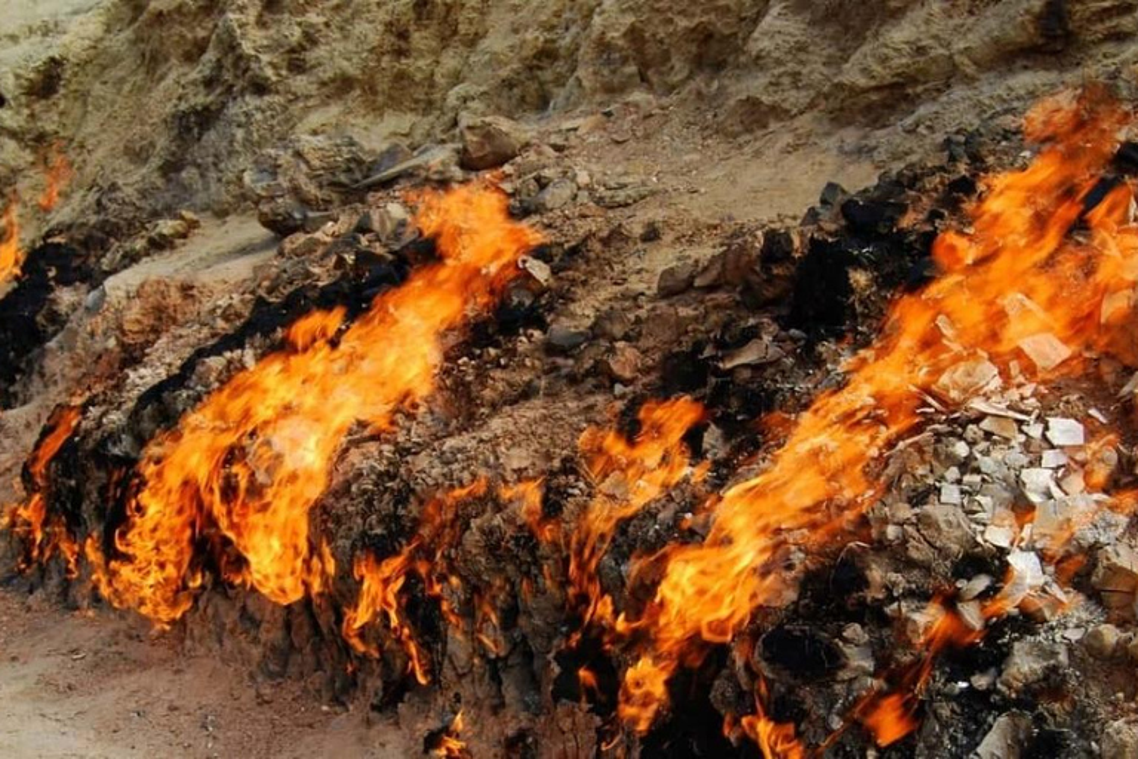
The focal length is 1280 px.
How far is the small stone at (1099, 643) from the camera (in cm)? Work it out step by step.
Endpoints: (1082, 639), (1120, 639)
Real size ≈ 16.6 cm
Size in the image = 1120 - 1082 = 38 px
Depth = focal length · real size / size in the image = 1280 · 16.6 / 38 = 559.2 cm
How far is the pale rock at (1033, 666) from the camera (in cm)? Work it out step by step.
Endpoints: (997, 682), (1066, 646)
Real size ≈ 34.3 cm
Size in the image = √((1066 - 997)² + (682 - 646)²) = 78 px
Depth = focal length · real size / size in the image = 1280 · 34.3 / 78 = 562.9 cm
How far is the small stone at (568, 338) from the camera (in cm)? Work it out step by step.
Endpoints: (546, 336), (590, 336)
Real size ≈ 30.9 cm
Size in the image = 590 - 546 = 44 px
Depth = focal length · real size / size in the image = 1280 · 30.9 / 44 = 898.9 cm
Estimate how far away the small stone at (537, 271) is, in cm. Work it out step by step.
Endpoints: (521, 256), (551, 285)
Real size ≈ 31.9 cm
Size in the image = √((551 - 521)² + (285 - 256)²) = 42 px
Depth = focal length · real size / size in the image = 1280 · 31.9 / 42 = 972.2 cm
